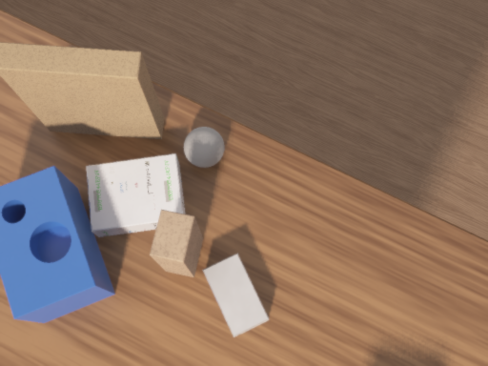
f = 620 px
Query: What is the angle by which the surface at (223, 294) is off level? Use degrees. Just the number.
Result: 0
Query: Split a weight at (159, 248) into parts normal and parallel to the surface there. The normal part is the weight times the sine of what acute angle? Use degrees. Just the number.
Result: 90
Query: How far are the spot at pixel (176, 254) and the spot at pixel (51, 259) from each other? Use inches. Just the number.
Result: 4.2
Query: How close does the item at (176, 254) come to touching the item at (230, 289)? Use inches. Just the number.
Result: 0.3
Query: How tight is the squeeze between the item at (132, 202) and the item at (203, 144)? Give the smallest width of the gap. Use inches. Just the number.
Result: 0.3
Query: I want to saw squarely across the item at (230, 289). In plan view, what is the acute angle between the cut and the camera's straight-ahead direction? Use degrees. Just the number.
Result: 64
